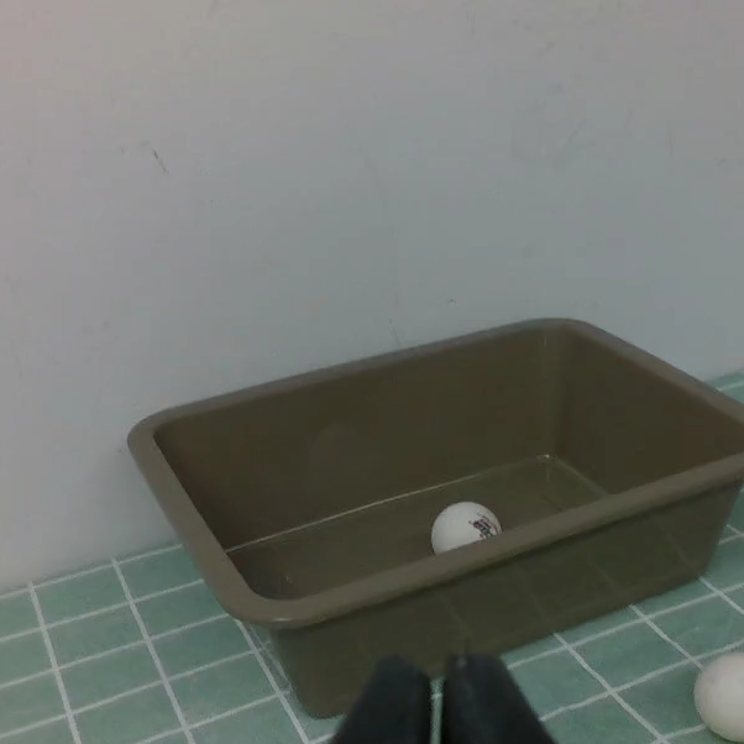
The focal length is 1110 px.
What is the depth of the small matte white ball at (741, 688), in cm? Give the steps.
True span ~ 3.9 cm
Edges: (741, 653), (741, 742)
Span in pixels = 742 - 653 = 89 px
Depth = focal length * true span / span in pixels = 1110 * 3.9 / 89 = 48.6 cm
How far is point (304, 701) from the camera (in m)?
0.533
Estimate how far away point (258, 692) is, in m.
0.565
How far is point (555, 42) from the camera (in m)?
0.678
